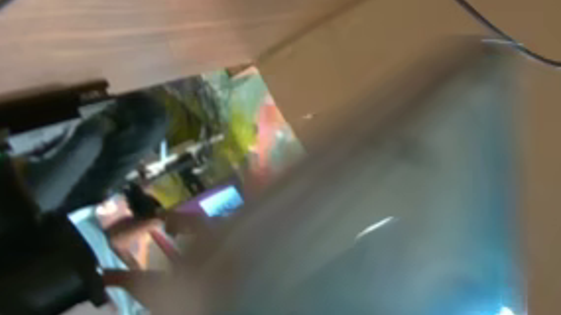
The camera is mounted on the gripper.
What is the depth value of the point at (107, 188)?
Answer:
Around 184.2 centimetres
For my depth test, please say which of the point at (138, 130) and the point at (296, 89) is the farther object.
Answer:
The point at (138, 130)
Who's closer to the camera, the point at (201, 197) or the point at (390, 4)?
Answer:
The point at (390, 4)
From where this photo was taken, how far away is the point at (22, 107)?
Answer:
Around 55.2 centimetres
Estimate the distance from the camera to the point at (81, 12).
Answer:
Around 40.8 centimetres
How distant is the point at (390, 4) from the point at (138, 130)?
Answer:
Around 110.8 centimetres
